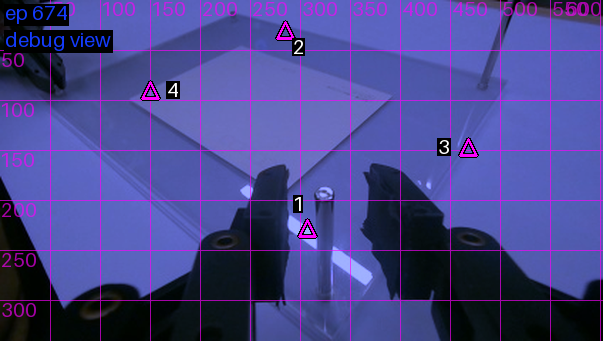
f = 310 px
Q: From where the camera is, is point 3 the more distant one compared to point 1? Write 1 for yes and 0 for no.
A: 1
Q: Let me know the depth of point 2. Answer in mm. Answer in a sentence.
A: It's roughly 371 millimeters from the lens.
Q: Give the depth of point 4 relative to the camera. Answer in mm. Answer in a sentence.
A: It's 288 millimeters away.
